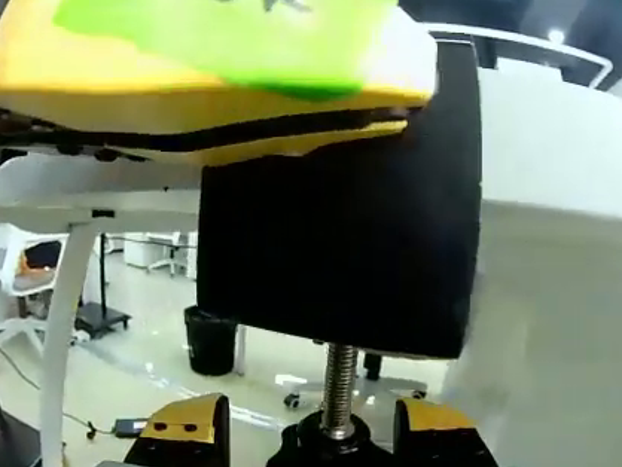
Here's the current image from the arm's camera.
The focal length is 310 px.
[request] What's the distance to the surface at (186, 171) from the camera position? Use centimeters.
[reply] 6 cm from the camera.
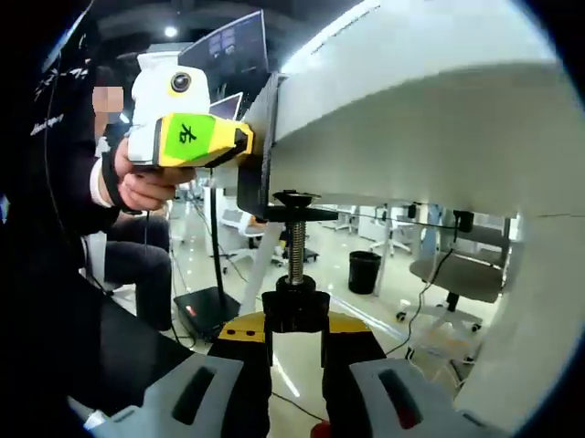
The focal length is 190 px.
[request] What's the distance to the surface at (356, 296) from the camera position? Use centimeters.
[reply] 133 cm from the camera.
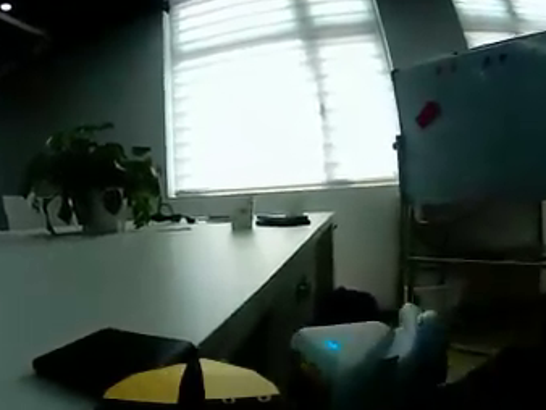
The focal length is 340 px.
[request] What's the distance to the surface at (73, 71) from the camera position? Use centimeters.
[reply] 274 cm from the camera.
